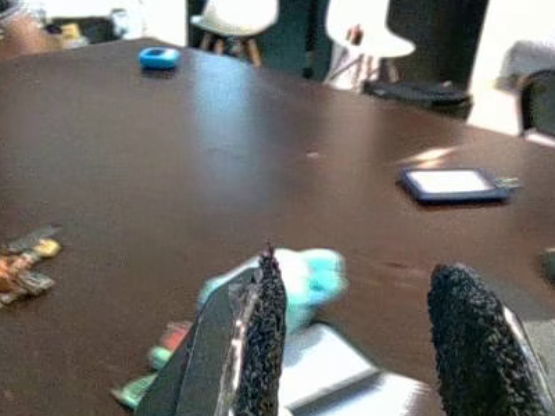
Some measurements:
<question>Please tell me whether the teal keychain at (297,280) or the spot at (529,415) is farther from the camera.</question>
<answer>The teal keychain at (297,280)</answer>
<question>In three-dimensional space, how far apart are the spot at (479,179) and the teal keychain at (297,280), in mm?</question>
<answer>Approx. 350 mm</answer>
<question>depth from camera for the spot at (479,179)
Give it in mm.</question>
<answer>Approx. 603 mm</answer>
